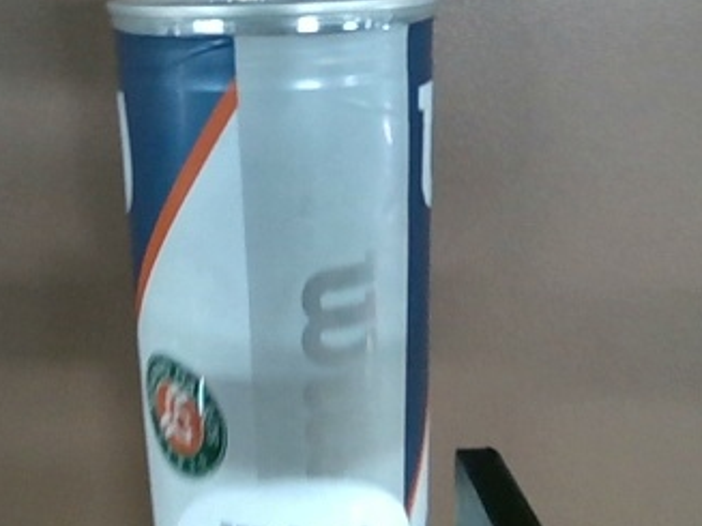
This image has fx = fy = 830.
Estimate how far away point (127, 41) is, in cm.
17.6
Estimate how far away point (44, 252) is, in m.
0.25
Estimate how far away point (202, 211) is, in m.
0.17
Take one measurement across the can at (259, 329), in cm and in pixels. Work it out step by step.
Physical span ≈ 6.6 cm
Opposite edges: (138, 329), (426, 329)
Span in the image = 426 - 138 = 288 px
